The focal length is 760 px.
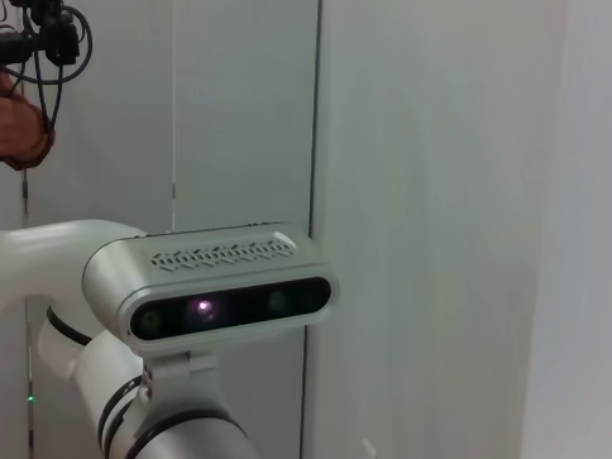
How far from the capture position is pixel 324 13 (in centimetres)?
198.0

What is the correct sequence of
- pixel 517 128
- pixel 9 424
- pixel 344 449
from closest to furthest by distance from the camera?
pixel 517 128
pixel 344 449
pixel 9 424

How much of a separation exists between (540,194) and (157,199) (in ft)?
3.911

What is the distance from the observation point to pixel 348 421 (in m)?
1.836

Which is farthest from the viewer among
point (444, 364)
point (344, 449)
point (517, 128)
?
point (344, 449)

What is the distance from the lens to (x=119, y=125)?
2002mm

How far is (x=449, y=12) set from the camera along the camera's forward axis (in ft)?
4.477

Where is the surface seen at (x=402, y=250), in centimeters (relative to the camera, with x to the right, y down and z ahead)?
(19.5, 4.3, 153.7)

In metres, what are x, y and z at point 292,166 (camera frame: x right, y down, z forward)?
(-0.035, -0.168, 2.037)

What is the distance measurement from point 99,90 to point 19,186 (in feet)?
1.062

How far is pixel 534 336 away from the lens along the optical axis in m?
0.772

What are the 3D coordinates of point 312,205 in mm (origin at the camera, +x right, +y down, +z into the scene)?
(19, -65, 2077)

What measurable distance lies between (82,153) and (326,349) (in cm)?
81.5

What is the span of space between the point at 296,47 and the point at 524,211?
101.8cm

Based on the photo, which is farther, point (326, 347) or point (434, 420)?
point (326, 347)

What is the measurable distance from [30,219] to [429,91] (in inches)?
44.96

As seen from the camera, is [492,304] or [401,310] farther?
[401,310]

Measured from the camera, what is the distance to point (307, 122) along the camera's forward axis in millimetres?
2024

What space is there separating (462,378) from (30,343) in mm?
1323

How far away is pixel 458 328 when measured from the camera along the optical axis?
132.2cm

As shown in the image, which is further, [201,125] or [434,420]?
[201,125]

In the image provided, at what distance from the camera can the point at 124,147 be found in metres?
2.011

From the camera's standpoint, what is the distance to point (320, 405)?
2.035m
